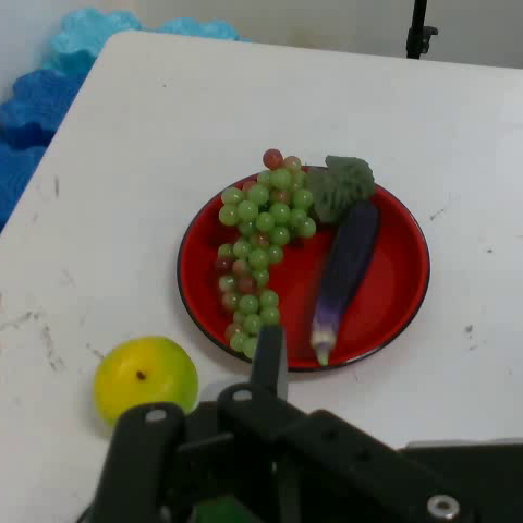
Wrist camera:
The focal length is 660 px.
Operator: Do you know how wide the eggplant at (356, 234) is?
a: 34mm
b: 16mm
c: 72mm
d: 152mm
Robot: a
Operator: What is the true 3D distance from the eggplant at (356, 234) to the red plate at (388, 300)?
a: 143mm
b: 101mm
c: 71mm
d: 51mm
Robot: c
Operator: Tell me the distance from the camera to the red plate.
a: 642mm
b: 137mm
c: 297mm
Robot: a
